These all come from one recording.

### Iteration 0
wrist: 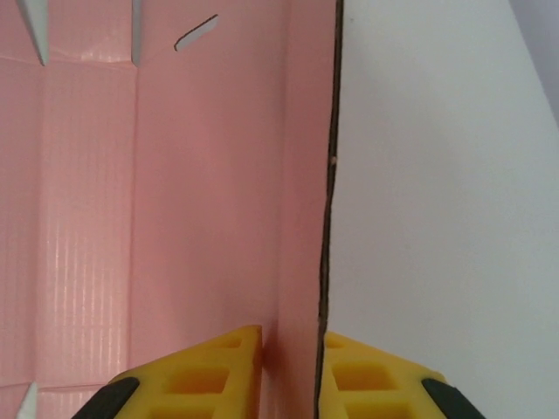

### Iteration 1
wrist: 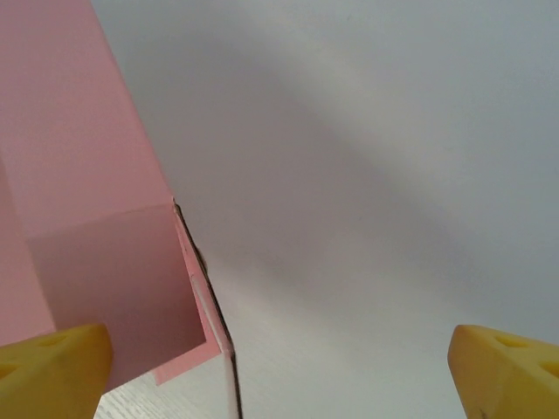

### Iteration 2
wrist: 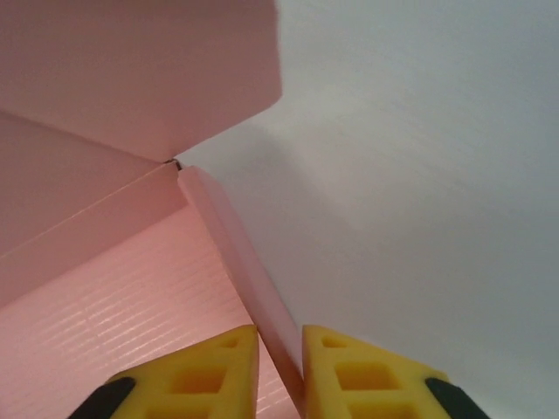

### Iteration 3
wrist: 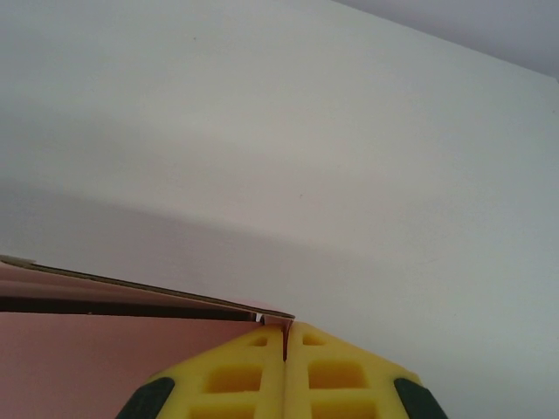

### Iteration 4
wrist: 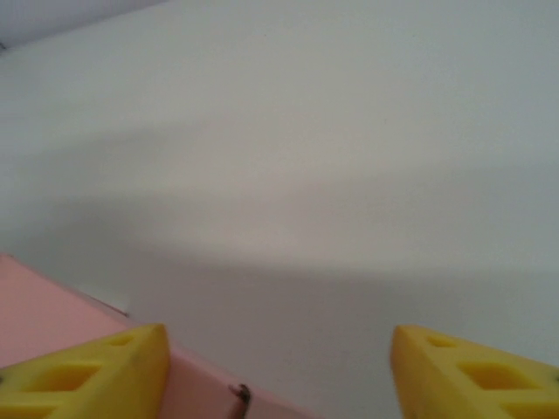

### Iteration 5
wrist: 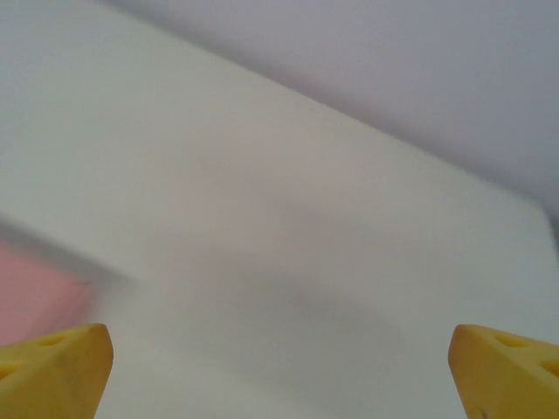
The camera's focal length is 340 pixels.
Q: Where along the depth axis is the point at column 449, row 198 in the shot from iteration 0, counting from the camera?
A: Estimated at 267 millimetres.
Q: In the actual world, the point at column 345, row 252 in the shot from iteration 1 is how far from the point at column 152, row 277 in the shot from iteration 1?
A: It comes to 196 millimetres.
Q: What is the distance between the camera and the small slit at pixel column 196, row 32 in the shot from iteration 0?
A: I'd say 171 millimetres.
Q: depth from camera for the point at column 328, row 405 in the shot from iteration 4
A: Depth: 160 millimetres.
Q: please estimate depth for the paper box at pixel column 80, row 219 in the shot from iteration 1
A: It's 95 millimetres away.
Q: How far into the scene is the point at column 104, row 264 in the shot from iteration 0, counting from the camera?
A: Estimated at 160 millimetres.
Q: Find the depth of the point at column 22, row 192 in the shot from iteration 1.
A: About 93 millimetres from the camera.
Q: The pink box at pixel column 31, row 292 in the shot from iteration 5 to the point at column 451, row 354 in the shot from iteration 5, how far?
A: Straight line: 266 millimetres.
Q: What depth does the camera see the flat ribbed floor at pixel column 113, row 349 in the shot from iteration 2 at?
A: The flat ribbed floor at pixel column 113, row 349 in the shot from iteration 2 sits about 133 millimetres away.
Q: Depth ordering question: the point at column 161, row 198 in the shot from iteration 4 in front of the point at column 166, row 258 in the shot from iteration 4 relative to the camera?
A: no
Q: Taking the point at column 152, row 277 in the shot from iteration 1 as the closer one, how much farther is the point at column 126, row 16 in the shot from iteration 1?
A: Estimated 226 millimetres.
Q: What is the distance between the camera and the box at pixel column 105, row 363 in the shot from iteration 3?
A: I'd say 177 millimetres.
